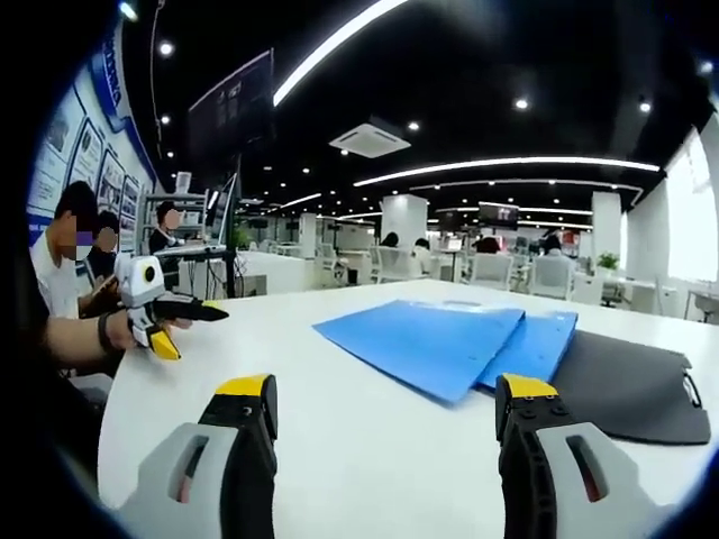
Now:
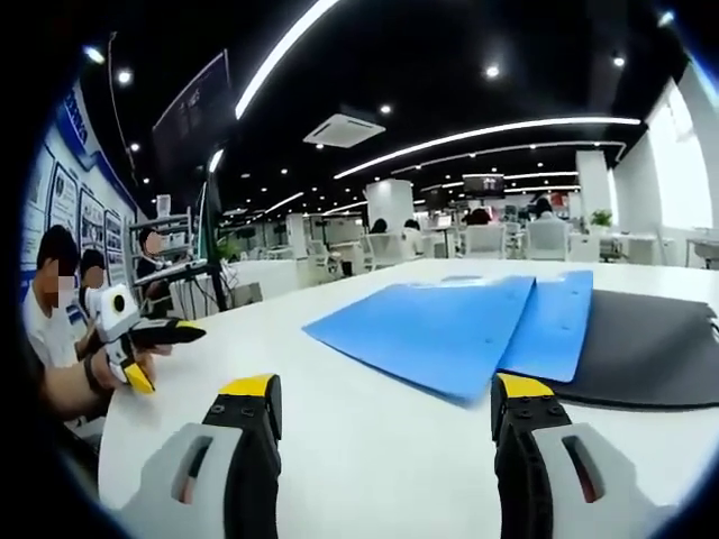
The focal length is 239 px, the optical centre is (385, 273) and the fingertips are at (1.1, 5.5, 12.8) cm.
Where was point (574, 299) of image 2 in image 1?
[556, 335]
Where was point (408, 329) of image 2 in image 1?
[407, 341]
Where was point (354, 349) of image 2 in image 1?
[358, 350]
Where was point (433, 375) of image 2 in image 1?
[425, 380]
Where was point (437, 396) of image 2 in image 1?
[430, 399]
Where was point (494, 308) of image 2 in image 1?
[483, 333]
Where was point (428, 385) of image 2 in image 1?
[422, 388]
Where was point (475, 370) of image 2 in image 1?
[459, 380]
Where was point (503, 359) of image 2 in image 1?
[484, 376]
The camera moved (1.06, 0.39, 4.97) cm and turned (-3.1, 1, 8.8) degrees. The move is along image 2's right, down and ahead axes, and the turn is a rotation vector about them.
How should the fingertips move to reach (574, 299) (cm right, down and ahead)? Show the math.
In image 1: (556, 335)
Lens distortion: too large to triangulate
Estimated depth ≈ 24.3 cm
Right of the camera ≈ 25.2 cm
Down from the camera ≈ 3.5 cm
From the fingertips = (right, down, depth) - fingertips = (25.2, 3.5, 24.3) - (1.1, 5.5, 12.8) = (24.1, -2.0, 11.5) cm
Is that point where the fingertips would close? no
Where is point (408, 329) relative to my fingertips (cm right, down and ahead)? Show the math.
In image 1: (407, 341)
Lens distortion: small
With the camera's turn undone = (407, 341) rotated by (3.1, -1, -8.8) degrees = (412, 323)
Disparity in y = 323 - 329 = -6 px, too small to triangulate
Estimated depth ≈ 31.2 cm
Right of the camera ≈ 3.1 cm
Down from the camera ≈ 7.5 cm
From the fingertips = (right, down, depth) - fingertips = (3.1, 7.5, 31.2) - (1.1, 5.5, 12.8) = (2.0, 2.0, 18.4) cm
Is that point where the fingertips would close? no
